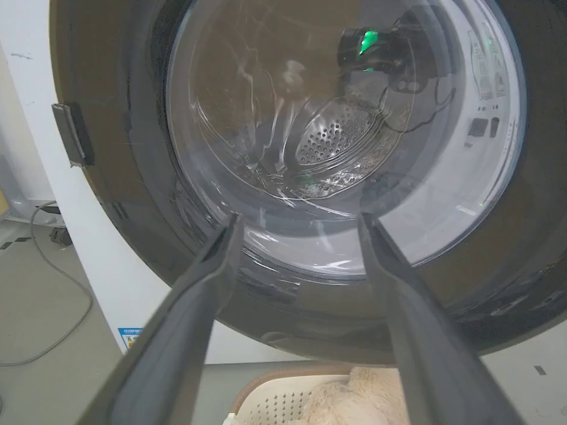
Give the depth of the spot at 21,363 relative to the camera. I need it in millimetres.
576 millimetres.
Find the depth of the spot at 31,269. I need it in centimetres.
80 centimetres.
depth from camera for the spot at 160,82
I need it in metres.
0.29 metres.
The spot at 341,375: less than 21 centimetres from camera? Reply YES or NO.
NO.
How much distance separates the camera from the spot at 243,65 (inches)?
13 inches.
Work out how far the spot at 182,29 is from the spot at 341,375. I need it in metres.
0.47 metres.
